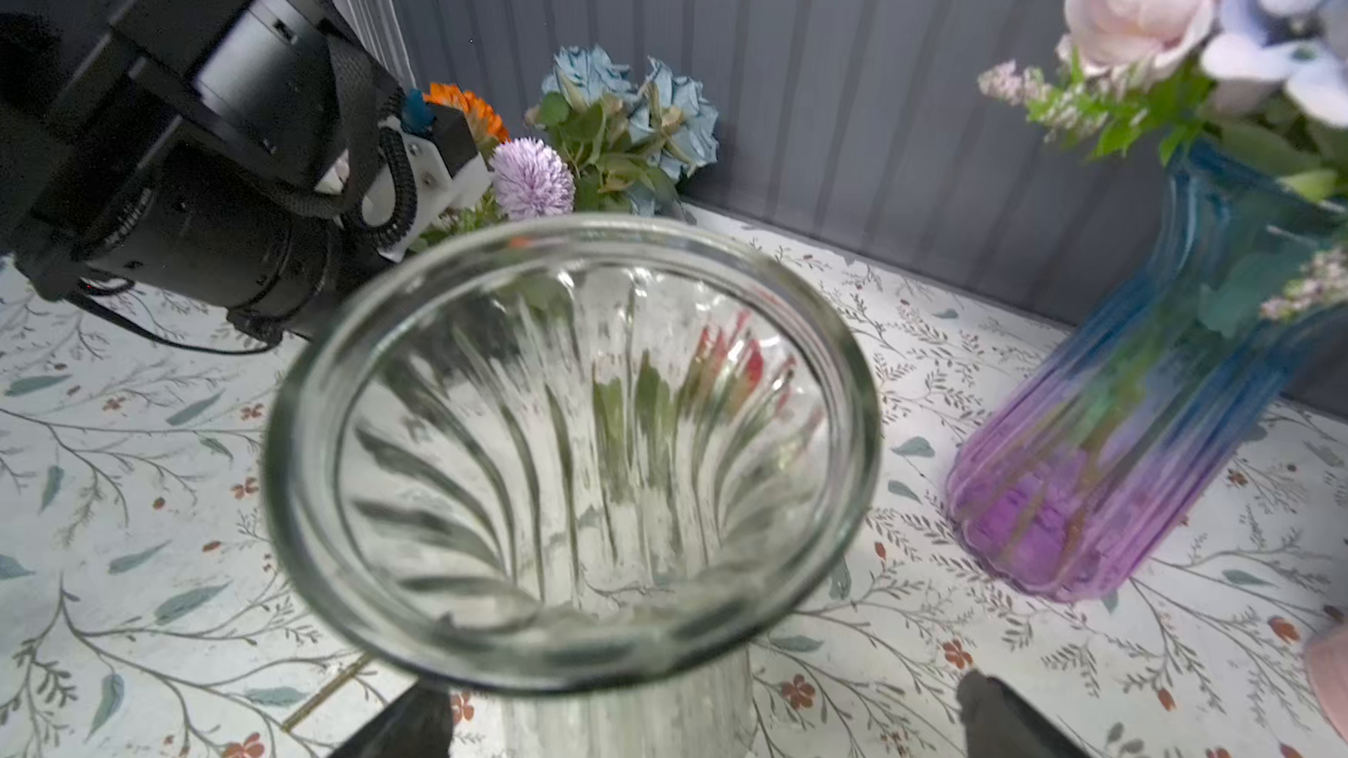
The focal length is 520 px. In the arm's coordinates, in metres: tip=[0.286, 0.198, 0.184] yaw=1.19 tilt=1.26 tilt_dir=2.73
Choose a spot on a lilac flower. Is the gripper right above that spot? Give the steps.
Lilac flower: at (531, 176)
Where the gripper would land: (706, 705)
Gap right in the image: about -0.117 m
Gap up in the image: about 0.336 m
Image right, in the arm's axes = (cos(yaw), sin(yaw)) = (cos(1.19), sin(1.19)) = (0.372, 0.928)
Image up, in the arm's axes = (-sin(yaw), cos(yaw)) = (-0.928, 0.372)
Move = gap right * image right + gap up * image up = -0.117 * (0.372, 0.928) + 0.336 * (-0.928, 0.372) = (-0.355, 0.016) m
New position = tip + move = (0.286, 0.198) + (-0.355, 0.016) = (-0.069, 0.214) m
Length of the move = sqrt((-0.355)^2 + 0.016^2) = 0.355 m
Lined up (within 0.02 m)? 0.355 >= 0.02, so no
